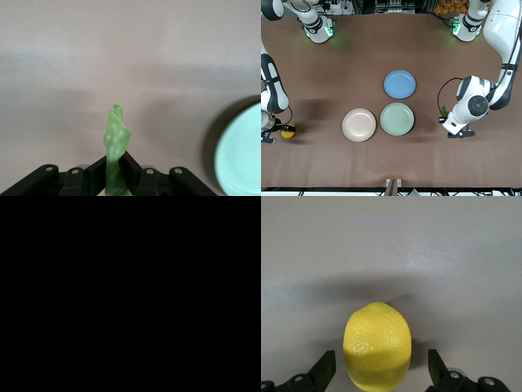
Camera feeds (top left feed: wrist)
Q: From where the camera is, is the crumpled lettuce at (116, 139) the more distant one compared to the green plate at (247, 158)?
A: no
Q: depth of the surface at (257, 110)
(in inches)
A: 10.1 inches
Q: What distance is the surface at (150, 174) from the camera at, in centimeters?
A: 10.6 centimeters
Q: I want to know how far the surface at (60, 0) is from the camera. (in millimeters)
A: 240 millimeters
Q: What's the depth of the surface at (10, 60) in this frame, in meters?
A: 0.256 meters
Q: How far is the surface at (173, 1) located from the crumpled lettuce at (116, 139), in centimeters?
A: 21.5 centimeters
